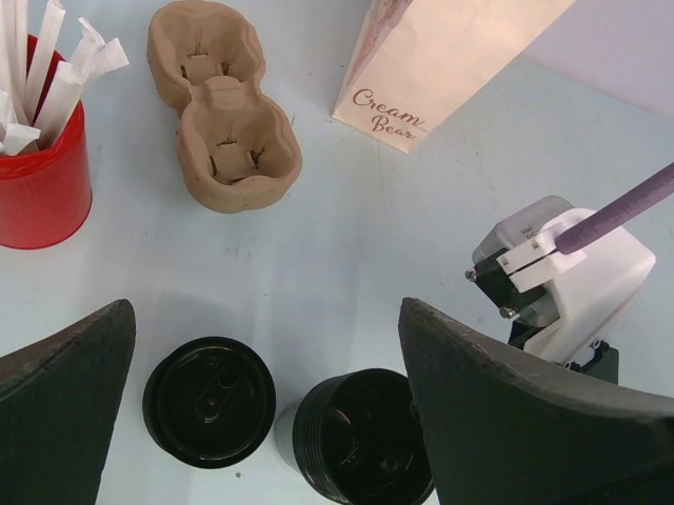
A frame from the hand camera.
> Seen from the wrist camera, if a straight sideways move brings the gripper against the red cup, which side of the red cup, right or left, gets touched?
Right.
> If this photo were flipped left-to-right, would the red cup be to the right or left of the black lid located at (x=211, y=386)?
Right.
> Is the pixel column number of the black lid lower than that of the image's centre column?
Yes.
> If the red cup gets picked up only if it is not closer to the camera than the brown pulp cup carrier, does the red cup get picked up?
No.
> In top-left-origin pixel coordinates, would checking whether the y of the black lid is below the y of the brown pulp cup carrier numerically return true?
No.
